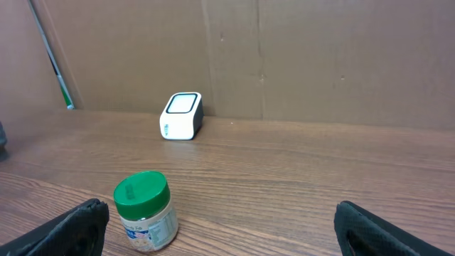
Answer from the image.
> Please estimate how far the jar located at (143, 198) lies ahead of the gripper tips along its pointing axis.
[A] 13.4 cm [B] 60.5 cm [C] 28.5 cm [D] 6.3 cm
A
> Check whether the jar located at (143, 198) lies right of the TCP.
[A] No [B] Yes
A
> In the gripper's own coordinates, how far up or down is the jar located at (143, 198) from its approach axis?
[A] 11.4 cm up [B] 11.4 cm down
B
